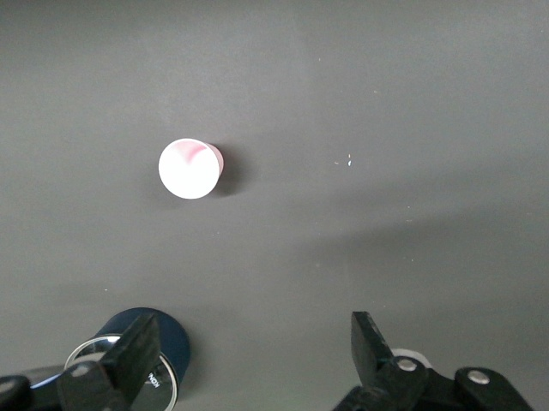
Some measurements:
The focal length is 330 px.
Seen from the camera, the spot at pixel x=482, y=126 lies at a depth of 45.9 cm.
The distance separating the spot at pixel x=56, y=287 and the dark blue container at x=177, y=344 is roughly 22.8 cm.
Straight-line distance, the spot at pixel x=261, y=279 to the spot at pixel x=161, y=44: 37.2 cm.
